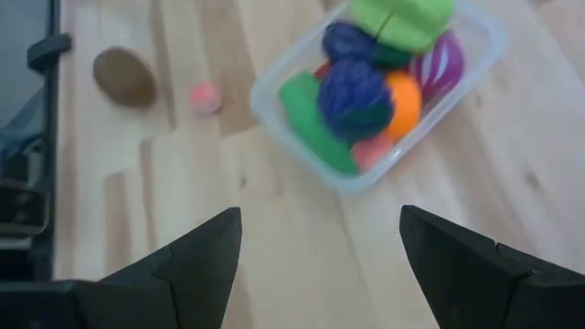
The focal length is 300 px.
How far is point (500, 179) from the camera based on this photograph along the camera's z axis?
23.2 centimetres

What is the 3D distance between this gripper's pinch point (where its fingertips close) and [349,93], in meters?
0.09

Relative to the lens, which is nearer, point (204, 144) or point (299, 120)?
point (299, 120)

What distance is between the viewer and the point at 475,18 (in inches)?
8.53

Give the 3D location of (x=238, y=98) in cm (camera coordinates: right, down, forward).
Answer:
(-5.6, -6.9, 30.0)

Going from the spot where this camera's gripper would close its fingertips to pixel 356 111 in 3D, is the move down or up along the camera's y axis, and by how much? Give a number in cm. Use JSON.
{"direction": "up", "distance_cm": 5.1}

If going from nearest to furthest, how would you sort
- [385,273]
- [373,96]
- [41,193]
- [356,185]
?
[373,96]
[356,185]
[385,273]
[41,193]

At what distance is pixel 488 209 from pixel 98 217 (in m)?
0.35

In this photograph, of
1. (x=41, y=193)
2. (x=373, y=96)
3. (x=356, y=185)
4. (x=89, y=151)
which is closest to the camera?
(x=373, y=96)

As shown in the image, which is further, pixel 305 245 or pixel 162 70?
pixel 162 70

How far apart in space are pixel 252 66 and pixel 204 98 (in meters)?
0.07

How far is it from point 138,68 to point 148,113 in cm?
4.7

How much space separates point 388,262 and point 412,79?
0.459 feet

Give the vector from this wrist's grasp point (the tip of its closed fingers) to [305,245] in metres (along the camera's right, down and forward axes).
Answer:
(0.000, 0.046, 0.135)

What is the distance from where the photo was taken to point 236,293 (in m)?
0.24

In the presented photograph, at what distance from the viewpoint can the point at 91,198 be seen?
29.5 cm

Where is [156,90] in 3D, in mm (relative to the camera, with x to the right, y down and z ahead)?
(-149, -83, 321)

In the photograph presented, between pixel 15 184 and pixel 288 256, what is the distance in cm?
25.8

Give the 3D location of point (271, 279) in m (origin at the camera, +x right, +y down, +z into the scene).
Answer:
(-0.017, 0.091, 0.240)

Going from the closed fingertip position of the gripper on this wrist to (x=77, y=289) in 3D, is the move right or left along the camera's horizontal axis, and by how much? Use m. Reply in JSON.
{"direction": "left", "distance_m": 0.037}

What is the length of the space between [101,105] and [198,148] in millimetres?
139

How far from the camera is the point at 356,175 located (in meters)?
0.22

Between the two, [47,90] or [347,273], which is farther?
[47,90]

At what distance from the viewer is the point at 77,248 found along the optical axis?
281 millimetres

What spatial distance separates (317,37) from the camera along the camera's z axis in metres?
0.24

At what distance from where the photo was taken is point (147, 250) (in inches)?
10.53

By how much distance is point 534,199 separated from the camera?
0.22 meters
